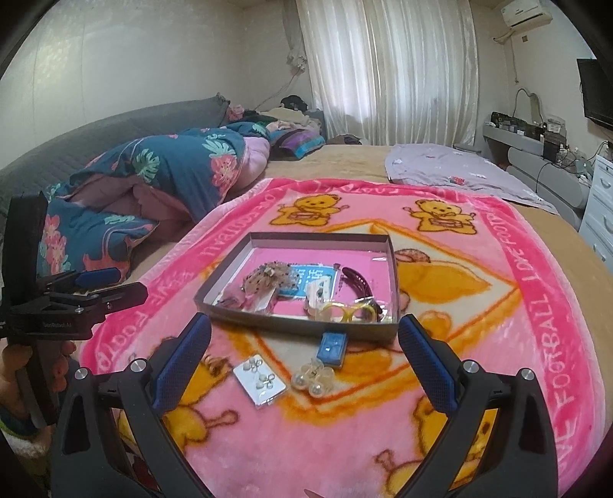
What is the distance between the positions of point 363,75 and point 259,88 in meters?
1.303

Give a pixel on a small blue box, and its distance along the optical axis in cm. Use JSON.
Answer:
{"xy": [333, 347], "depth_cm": 26.4}

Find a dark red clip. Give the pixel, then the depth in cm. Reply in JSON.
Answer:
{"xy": [354, 280], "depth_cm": 38.0}

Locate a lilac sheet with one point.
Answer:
(456,169)

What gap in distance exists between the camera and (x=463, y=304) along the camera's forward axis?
305 millimetres

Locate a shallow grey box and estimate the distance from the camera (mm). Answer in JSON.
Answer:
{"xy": [295, 328], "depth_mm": 300}

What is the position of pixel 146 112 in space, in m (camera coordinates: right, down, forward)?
(-1.124, -0.993, 1.179)

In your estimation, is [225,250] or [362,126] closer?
[225,250]

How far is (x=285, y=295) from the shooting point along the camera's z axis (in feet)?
1.255

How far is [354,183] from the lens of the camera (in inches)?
30.47

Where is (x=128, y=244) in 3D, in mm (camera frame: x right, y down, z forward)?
(-464, -20, 497)

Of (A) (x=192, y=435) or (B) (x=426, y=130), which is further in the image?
(B) (x=426, y=130)

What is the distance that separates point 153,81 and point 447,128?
3009mm

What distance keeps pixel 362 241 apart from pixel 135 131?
5.039ft

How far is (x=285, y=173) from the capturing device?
42.92 inches

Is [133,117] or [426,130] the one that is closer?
[133,117]

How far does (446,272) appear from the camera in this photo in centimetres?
37.5

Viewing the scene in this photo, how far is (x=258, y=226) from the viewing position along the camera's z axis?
61.7 centimetres

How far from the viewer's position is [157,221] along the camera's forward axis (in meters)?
0.601

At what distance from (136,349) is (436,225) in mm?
690

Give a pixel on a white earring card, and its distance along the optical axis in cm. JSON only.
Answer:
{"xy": [261, 381], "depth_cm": 23.4}

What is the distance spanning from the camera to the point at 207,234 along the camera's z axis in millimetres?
621
